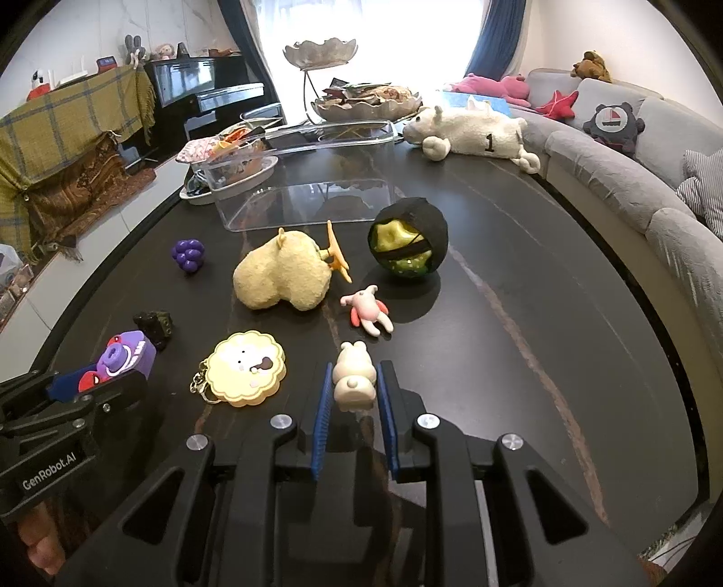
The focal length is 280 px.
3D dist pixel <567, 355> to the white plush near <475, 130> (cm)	47.8
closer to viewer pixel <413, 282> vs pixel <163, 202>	pixel <413, 282>
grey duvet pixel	not found
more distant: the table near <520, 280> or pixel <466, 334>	table near <520, 280>
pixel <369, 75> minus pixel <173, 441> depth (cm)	187.2
